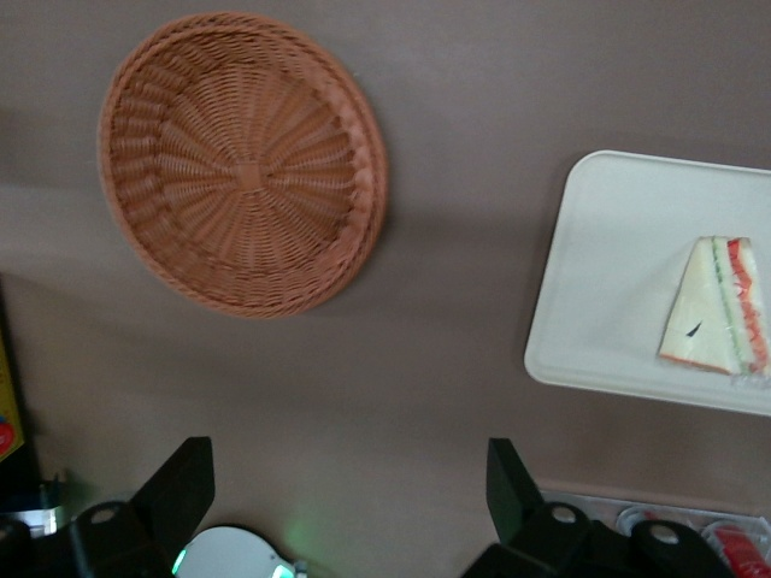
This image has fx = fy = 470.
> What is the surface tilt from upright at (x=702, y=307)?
Approximately 89°.
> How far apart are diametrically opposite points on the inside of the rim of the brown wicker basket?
Approximately 27.4 centimeters.
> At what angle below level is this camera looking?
Approximately 69°.
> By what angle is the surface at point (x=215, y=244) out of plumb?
Approximately 87°.
